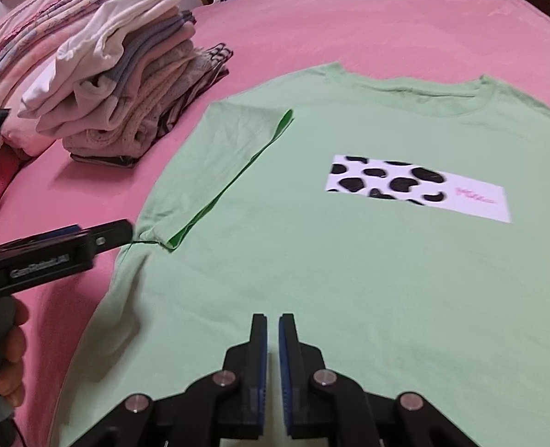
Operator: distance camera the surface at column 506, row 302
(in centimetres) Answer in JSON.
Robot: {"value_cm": 11.6}
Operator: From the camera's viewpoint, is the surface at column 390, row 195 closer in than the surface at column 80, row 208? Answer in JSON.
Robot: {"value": true}
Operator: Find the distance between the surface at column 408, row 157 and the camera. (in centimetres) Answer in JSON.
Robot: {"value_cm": 19.6}
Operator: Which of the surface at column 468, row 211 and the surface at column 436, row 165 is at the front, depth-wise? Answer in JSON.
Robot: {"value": "surface at column 468, row 211"}
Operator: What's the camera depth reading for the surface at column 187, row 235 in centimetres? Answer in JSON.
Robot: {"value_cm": 21.3}
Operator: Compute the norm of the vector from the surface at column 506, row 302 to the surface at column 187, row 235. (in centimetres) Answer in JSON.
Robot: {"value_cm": 22.6}
